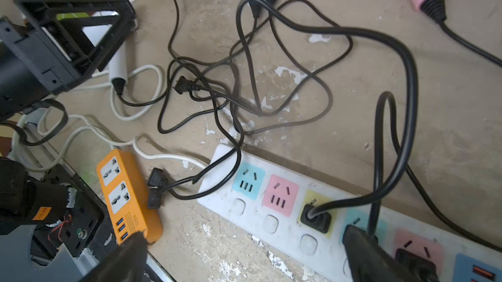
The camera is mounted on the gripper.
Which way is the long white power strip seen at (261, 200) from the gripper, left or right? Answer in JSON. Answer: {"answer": "right"}
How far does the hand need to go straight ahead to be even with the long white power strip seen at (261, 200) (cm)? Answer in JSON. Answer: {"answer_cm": 12.0}
